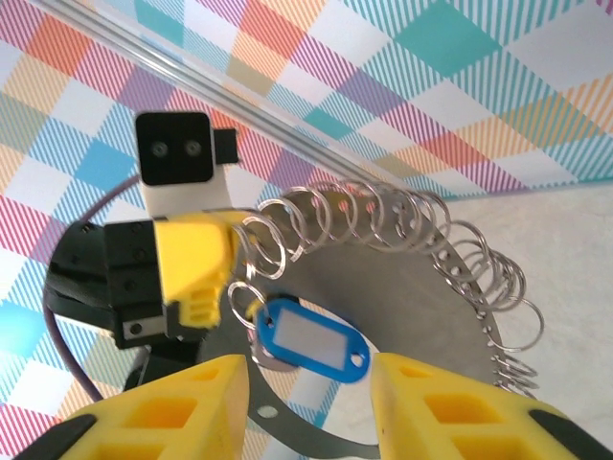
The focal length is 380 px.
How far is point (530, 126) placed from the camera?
490 millimetres

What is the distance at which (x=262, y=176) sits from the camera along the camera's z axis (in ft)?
2.793

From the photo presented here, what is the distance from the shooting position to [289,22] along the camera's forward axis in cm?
50.3

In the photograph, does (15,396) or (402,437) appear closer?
(402,437)

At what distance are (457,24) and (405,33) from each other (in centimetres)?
6.1

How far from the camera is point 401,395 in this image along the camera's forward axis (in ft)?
0.224

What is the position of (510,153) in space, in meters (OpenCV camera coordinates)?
(0.316, -0.117, 0.565)

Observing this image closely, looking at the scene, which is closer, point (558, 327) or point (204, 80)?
point (558, 327)

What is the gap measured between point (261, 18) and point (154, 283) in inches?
17.88

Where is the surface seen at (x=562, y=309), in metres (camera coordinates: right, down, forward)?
(0.330, 0.098, 0.472)

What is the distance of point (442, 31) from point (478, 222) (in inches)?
14.97

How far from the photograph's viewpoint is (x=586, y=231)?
1.613 ft

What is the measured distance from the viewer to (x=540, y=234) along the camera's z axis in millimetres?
553

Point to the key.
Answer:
(311, 339)

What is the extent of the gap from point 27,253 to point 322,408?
28.13 inches

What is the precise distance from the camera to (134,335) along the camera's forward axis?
0.199 metres

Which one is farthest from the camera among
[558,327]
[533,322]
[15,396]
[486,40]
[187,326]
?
[15,396]

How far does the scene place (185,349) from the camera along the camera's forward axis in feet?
0.919
